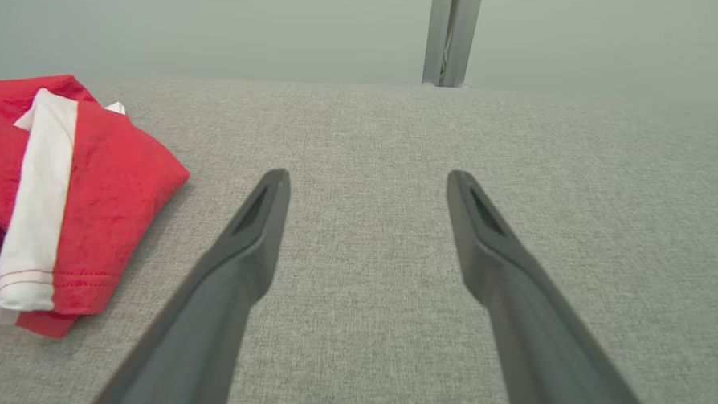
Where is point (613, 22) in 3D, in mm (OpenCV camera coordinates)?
(425, -298, 618)

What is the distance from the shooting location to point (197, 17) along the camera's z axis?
0.607 metres

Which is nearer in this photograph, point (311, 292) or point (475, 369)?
point (475, 369)

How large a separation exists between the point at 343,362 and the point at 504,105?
0.961 ft

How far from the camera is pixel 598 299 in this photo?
0.207 metres

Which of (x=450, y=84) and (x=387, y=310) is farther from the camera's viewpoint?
(x=450, y=84)

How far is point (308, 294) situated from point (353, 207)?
0.066 meters

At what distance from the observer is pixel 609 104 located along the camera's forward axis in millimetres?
396

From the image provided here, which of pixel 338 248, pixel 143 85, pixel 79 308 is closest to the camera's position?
pixel 79 308

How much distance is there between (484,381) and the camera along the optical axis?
0.179 meters

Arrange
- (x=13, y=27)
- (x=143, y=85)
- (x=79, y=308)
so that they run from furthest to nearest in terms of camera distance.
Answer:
(x=13, y=27)
(x=143, y=85)
(x=79, y=308)

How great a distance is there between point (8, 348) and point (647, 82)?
2.974 ft

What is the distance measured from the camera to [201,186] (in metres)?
0.261

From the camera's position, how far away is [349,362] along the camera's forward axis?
0.601ft

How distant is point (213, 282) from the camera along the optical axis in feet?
0.235

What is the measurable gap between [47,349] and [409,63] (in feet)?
2.048

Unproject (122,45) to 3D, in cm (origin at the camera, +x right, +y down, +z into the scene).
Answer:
(-40.4, -26.7, 63.4)

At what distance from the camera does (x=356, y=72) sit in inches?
26.69

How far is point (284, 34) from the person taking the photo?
2.066ft

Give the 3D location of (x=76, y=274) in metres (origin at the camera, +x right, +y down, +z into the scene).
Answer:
(-0.129, 0.033, 0.179)

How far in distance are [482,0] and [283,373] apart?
62.4 centimetres

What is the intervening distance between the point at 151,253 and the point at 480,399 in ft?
0.600

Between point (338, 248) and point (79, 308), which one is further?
point (338, 248)
